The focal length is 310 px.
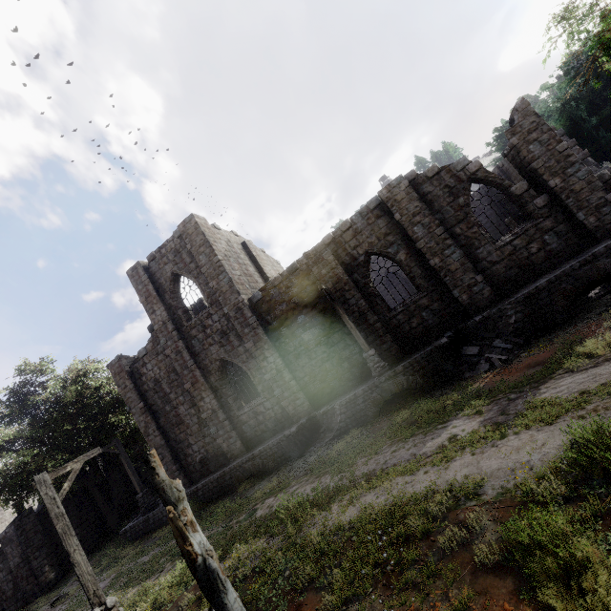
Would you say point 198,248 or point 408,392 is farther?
point 198,248

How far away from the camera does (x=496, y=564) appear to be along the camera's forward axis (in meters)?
4.29

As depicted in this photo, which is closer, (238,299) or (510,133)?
(510,133)

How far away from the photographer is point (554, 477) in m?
5.06

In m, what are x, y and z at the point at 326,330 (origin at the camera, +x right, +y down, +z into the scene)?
(1.09, 1.29, 15.57)

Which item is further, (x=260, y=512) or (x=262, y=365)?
(x=262, y=365)

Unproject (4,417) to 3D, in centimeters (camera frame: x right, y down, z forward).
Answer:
(-2032, 757, 2061)

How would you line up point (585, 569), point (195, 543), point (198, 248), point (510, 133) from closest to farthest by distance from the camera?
1. point (585, 569)
2. point (195, 543)
3. point (510, 133)
4. point (198, 248)

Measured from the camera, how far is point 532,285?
12.0 meters

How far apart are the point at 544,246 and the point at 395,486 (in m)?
11.6

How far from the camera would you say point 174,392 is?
18516 mm

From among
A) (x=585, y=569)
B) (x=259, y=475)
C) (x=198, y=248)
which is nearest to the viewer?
(x=585, y=569)

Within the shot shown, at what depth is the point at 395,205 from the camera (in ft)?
46.1

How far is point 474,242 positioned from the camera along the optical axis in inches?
528

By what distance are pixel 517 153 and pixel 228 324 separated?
15.8m

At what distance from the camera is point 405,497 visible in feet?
22.0

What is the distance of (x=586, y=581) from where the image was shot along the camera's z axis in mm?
3381

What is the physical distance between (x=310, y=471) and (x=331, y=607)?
629 centimetres

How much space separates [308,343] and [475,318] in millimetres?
7741

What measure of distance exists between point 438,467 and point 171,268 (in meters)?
16.9

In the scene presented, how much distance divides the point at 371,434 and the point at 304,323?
6452 mm

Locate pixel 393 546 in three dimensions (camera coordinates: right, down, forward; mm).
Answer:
(1644, 4488, 5688)

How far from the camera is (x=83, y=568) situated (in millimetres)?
7668
